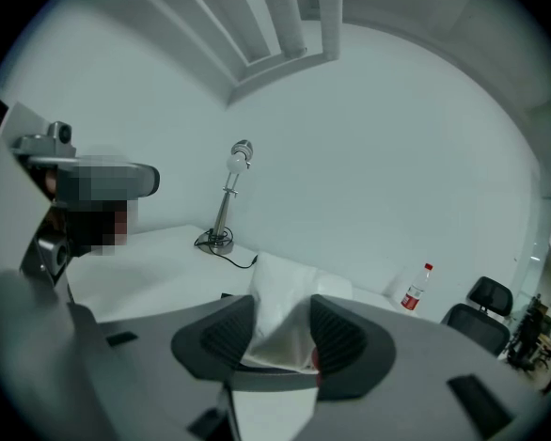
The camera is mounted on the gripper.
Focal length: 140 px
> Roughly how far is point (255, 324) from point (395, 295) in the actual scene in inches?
29
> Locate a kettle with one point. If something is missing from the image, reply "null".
null
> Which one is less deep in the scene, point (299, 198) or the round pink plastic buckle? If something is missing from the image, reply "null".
null
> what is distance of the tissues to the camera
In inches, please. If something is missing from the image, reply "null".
4
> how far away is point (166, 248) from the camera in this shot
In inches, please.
17
